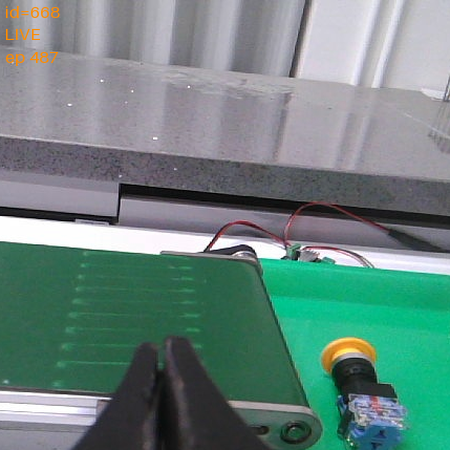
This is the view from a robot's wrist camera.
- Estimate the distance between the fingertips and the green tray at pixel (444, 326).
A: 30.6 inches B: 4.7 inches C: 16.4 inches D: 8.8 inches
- C
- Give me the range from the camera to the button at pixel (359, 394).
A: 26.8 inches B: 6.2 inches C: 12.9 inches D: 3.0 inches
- C
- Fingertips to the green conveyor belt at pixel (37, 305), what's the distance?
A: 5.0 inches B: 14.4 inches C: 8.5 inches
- C
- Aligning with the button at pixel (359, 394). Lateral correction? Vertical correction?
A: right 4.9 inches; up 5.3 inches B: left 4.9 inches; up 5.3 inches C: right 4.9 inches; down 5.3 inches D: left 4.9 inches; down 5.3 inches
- C
